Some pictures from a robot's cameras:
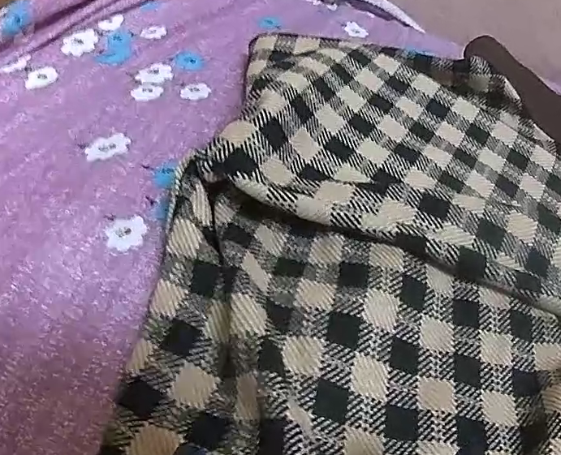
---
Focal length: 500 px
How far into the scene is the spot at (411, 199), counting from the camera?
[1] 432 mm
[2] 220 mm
2

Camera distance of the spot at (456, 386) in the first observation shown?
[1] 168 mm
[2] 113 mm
1

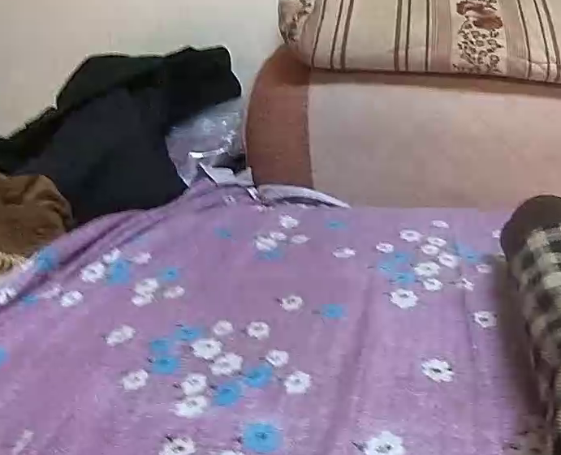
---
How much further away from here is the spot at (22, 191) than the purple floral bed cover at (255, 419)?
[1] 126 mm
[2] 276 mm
2

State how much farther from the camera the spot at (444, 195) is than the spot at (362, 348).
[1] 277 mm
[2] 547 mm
1

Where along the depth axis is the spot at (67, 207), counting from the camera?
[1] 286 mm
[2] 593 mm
2

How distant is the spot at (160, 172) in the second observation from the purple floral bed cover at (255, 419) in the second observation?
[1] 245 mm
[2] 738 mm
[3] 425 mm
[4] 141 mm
3

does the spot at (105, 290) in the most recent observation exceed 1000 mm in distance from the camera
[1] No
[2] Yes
1

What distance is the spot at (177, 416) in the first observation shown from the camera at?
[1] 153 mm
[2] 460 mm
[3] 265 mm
1

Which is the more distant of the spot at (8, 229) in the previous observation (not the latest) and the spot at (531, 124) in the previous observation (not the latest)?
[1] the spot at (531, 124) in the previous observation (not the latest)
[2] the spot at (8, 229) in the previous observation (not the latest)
1

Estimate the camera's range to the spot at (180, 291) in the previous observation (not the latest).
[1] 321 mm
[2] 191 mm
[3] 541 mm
2

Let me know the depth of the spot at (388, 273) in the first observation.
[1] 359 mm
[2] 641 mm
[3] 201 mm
3

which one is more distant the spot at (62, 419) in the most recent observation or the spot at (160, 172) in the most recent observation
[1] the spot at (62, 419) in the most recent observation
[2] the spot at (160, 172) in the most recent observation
2

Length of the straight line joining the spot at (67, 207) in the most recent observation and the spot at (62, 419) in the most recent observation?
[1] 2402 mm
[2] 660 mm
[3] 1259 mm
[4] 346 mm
4

